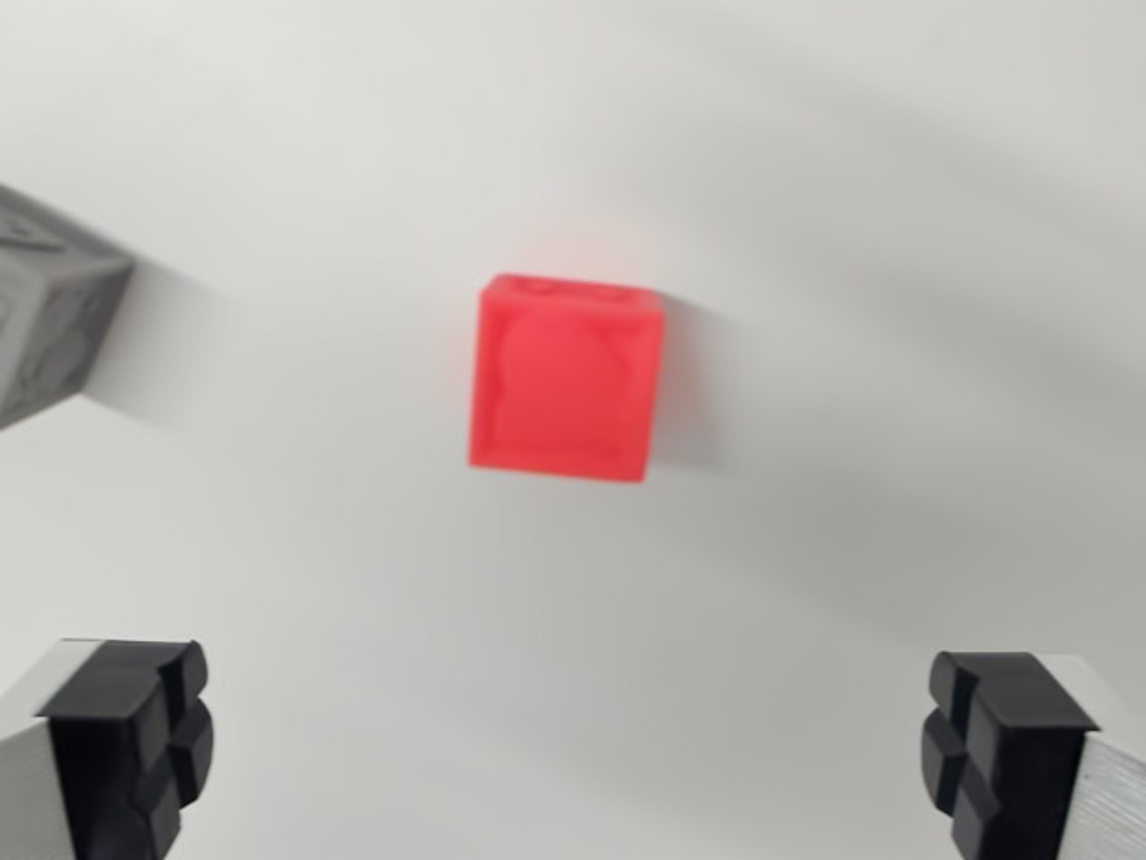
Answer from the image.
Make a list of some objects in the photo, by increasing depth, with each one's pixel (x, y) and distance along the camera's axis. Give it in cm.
1. red cube: [566, 371], 26.7 cm
2. gray cube: [61, 285], 26.8 cm

